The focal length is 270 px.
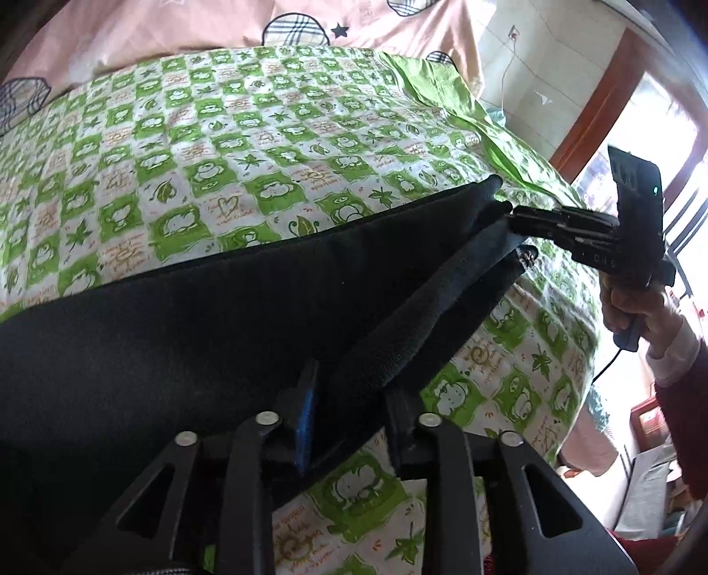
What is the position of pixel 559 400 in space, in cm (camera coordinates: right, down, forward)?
(16.9, 8.2, 15.9)

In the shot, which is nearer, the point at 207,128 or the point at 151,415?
the point at 151,415

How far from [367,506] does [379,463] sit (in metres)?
0.024

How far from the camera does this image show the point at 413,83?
1.504 feet

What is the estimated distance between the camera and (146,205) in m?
0.156

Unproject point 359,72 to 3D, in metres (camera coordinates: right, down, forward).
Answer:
(0.021, -0.429, 0.389)

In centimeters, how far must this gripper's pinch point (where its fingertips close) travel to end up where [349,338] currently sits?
2.0

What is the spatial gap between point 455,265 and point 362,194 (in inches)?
4.30

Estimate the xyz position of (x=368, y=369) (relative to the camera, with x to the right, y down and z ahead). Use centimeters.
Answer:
(0.8, 2.9, 11.0)

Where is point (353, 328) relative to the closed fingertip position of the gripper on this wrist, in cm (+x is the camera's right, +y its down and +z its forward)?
(0.3, -1.8, 1.9)

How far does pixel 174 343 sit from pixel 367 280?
0.374 feet

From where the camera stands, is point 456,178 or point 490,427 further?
point 456,178

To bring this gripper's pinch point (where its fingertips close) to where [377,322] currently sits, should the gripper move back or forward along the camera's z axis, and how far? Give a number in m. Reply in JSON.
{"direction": "forward", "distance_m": 0.024}

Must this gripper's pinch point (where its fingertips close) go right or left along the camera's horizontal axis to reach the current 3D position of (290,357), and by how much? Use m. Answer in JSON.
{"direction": "left", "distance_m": 0.028}

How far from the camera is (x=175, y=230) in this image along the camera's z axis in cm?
15.3

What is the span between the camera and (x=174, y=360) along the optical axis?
109 millimetres

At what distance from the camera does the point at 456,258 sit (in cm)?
15.6

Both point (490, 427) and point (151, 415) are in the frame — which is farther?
point (490, 427)

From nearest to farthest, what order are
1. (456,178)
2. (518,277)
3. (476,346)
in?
(476,346), (518,277), (456,178)

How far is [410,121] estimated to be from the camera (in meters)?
0.341

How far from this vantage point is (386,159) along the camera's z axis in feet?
0.842

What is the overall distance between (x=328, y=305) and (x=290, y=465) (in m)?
0.099

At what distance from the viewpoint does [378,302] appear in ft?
0.524

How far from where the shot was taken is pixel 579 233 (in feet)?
0.523

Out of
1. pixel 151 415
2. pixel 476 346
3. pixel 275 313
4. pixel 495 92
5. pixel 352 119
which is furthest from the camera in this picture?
pixel 495 92

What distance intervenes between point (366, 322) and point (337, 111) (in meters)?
0.315

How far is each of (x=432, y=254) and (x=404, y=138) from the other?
222 mm
